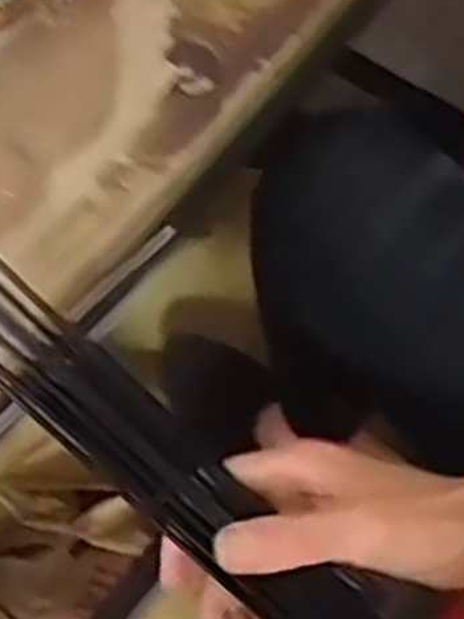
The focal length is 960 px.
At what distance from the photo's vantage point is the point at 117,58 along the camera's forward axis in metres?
0.450

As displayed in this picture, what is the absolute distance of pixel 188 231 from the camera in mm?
1080

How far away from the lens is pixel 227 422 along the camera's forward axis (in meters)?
0.947

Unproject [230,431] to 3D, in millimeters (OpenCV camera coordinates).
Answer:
(-2, 120, 948)

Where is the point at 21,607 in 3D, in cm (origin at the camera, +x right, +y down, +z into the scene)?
(-22.3, 31.6, 102.7)

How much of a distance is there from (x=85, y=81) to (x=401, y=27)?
67.0 centimetres

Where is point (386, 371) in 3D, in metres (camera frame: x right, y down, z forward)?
(0.079, 0.032, 0.490)

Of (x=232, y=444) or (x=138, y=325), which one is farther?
(x=138, y=325)

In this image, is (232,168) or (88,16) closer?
(88,16)

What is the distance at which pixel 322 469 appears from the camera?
38.6cm

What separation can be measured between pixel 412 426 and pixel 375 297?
8.1 cm

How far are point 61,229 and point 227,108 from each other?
9.5 centimetres

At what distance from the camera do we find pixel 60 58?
0.453 m

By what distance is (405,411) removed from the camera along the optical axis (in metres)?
0.502

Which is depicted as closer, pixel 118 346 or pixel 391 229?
pixel 391 229

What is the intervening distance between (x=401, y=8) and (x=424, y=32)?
0.036 m

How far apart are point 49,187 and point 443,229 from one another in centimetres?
18.2

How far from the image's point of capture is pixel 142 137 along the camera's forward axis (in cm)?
43.2

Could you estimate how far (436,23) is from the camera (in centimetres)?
100.0

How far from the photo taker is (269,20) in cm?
45.1

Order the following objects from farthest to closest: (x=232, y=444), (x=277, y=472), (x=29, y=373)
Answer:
(x=232, y=444) → (x=277, y=472) → (x=29, y=373)

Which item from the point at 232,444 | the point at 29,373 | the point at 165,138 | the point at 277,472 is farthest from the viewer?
the point at 232,444

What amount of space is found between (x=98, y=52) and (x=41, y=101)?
37mm
